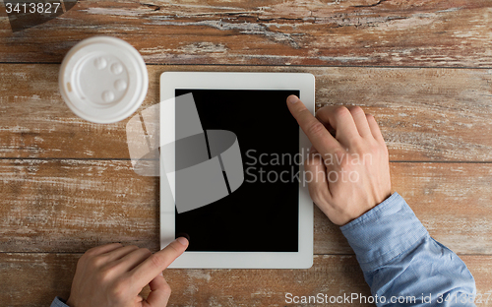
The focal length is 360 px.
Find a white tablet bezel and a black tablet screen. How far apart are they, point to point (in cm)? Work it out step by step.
White tablet bezel: pixel (304, 194), depth ≈ 44.1 cm
Black tablet screen: pixel (262, 174), depth ≈ 43.8 cm
Offset in the image plane ≈ 5.7 cm
Depth offset = 44.1 - 43.8 = 0.3 cm
Straight-line distance = sqrt(offset in the image plane^2 + depth offset^2) = sqrt(5.7^2 + 0.3^2) = 5.7 cm
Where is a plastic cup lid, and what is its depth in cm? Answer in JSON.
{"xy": [103, 80], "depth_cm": 37.8}
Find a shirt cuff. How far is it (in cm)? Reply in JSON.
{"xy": [384, 232], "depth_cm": 41.3}
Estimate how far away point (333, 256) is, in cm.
45.3
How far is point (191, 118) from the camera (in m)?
0.43
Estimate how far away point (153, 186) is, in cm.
44.4
